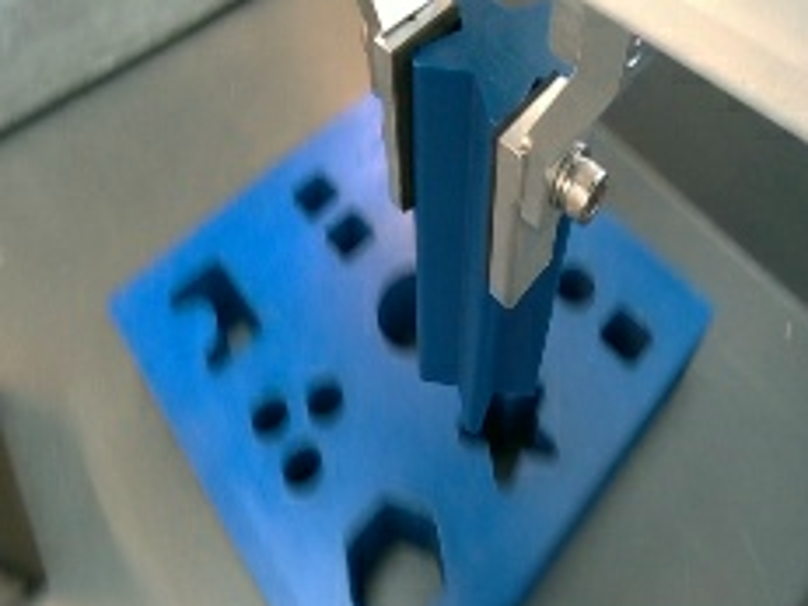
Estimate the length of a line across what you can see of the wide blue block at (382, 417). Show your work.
Real span: about 23.8 cm
Opposite edges: (163, 256), (557, 546)
Span in the image = sqrt((557 - 163)^2 + (546 - 256)^2) = 489 px
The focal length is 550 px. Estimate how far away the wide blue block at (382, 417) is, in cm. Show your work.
Distance = focal length * real span / span in the image = 550 * 23.8 / 489 = 26.8 cm
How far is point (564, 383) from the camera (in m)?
0.265
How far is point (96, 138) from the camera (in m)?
0.425
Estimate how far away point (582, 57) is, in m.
0.098
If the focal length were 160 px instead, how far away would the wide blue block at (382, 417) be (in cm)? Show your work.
Distance = focal length * real span / span in the image = 160 * 23.8 / 489 = 7.8 cm
